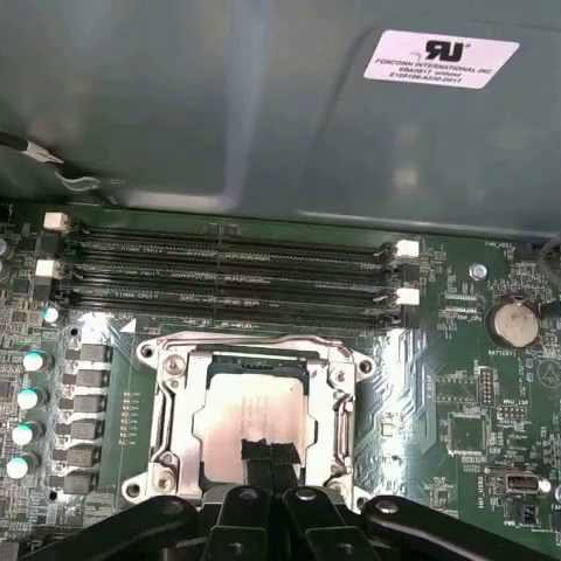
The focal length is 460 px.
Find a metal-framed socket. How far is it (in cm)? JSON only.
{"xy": [166, 403], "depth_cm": 19.1}
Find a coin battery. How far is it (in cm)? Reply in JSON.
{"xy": [514, 321], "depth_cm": 20.4}
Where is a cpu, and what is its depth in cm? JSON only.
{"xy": [248, 403], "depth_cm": 18.9}
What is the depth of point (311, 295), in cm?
20.5
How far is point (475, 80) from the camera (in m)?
0.11
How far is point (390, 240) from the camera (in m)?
0.21
